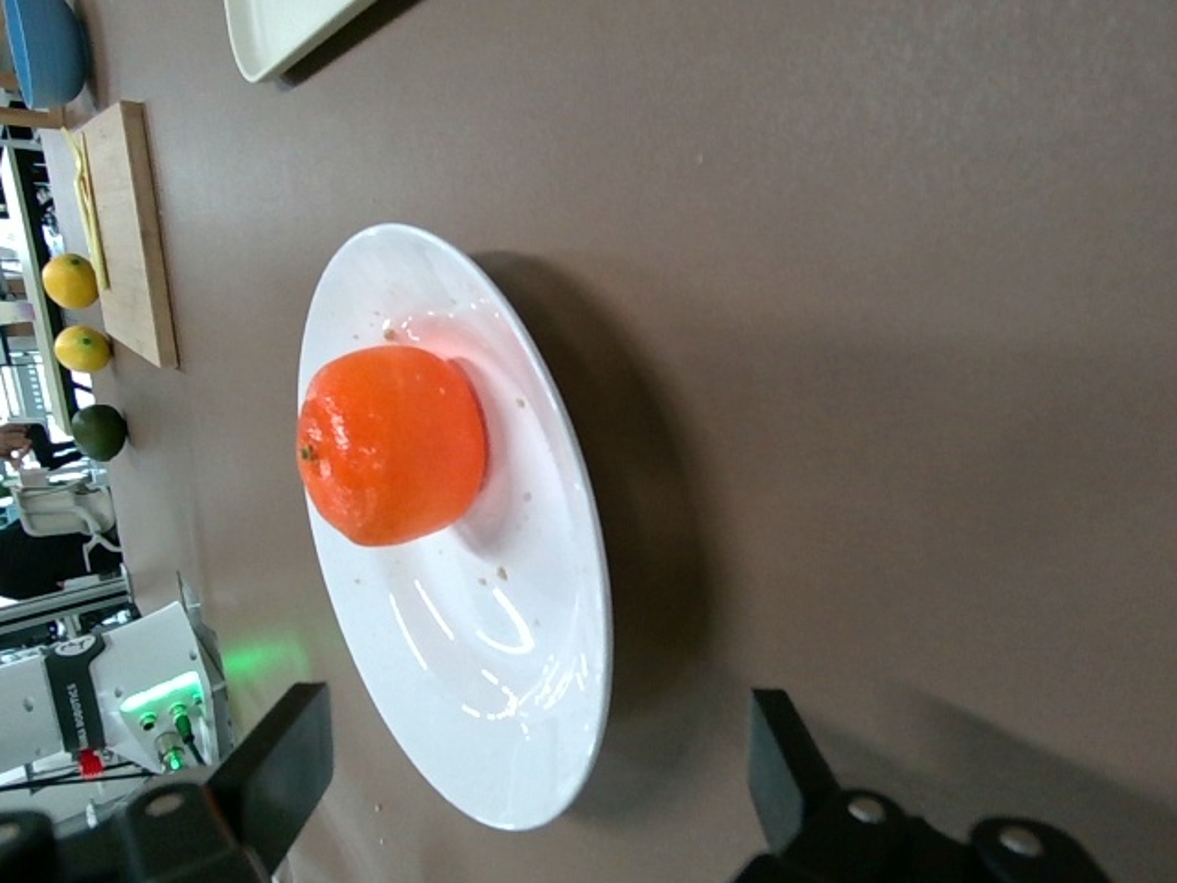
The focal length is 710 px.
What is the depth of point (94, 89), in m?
0.784
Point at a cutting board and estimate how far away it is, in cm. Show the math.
Position in the image: (137, 304)
Edges: (109, 109), (142, 355)
Apparent span = √((142 − 109)² + (355 − 109)²) = 248 px
True span ≈ 23.9 cm
Distance from the camera = focal length × true span ÷ apparent span = 710 × 23.9 ÷ 248 = 68.4 cm
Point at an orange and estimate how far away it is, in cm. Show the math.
Position in the image: (390, 418)
Edges: (375, 348), (407, 541)
Apparent span = √((407 − 375)² + (541 − 348)²) = 196 px
True span ≈ 7.2 cm
Distance from the camera = focal length × true span ÷ apparent span = 710 × 7.2 ÷ 196 = 26.1 cm
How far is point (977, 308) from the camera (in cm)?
13.9
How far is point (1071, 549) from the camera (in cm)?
13.4
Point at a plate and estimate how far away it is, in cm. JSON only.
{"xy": [475, 624], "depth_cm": 30.6}
